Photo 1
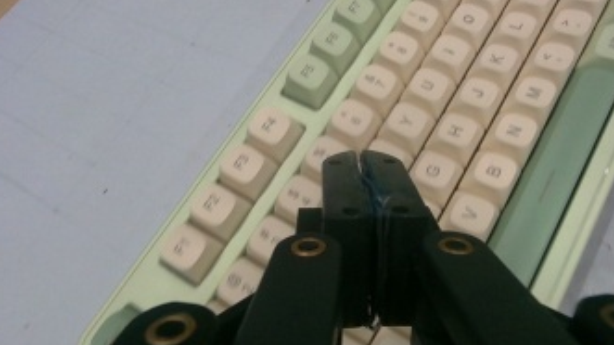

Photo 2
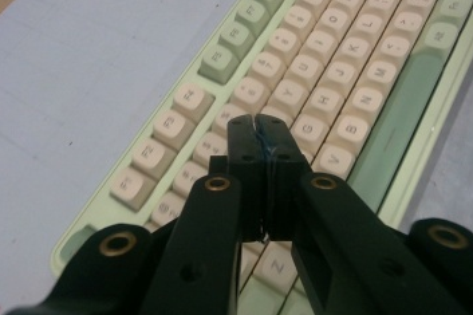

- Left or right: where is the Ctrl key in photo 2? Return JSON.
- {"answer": "left"}
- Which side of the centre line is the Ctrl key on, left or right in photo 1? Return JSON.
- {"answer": "left"}
